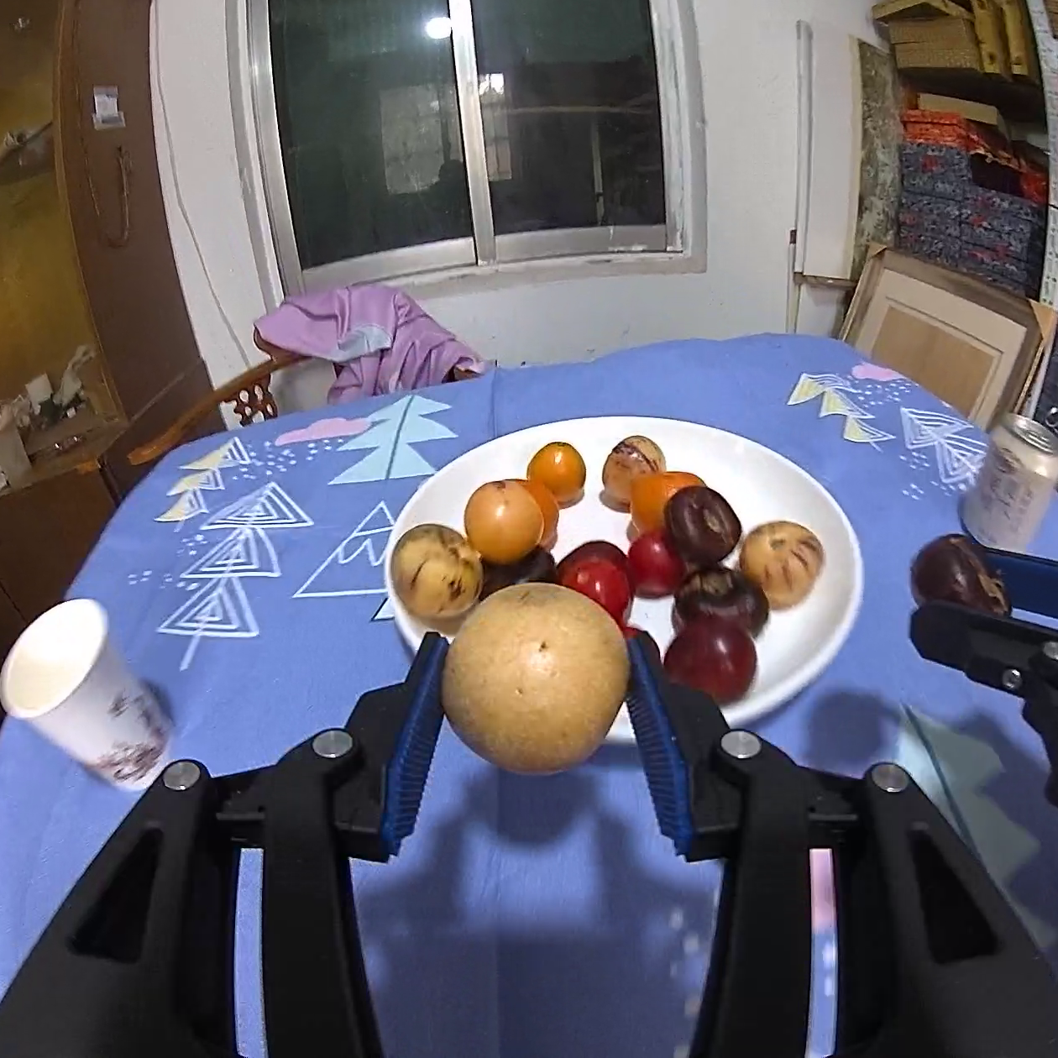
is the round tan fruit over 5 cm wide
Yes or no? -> no
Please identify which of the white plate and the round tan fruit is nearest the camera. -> the round tan fruit
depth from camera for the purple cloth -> 93.5 cm
